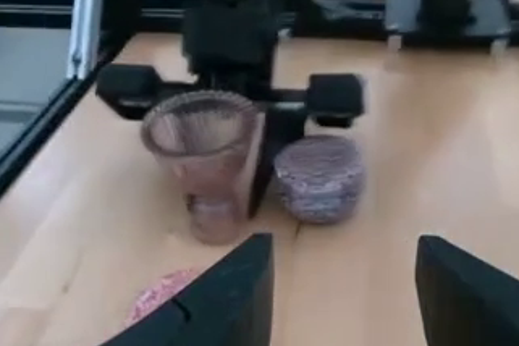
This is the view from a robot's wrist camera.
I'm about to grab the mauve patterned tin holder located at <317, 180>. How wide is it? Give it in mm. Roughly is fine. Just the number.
60
